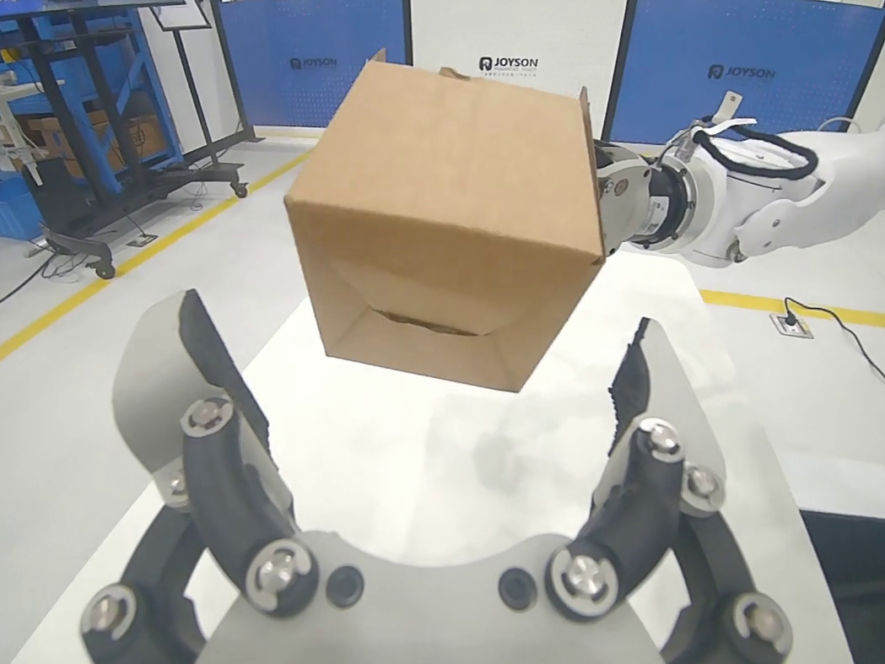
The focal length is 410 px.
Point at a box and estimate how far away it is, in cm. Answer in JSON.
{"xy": [445, 220], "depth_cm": 9.4}
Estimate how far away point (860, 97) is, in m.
2.24
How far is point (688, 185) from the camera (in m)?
0.28
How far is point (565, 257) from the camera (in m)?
0.10
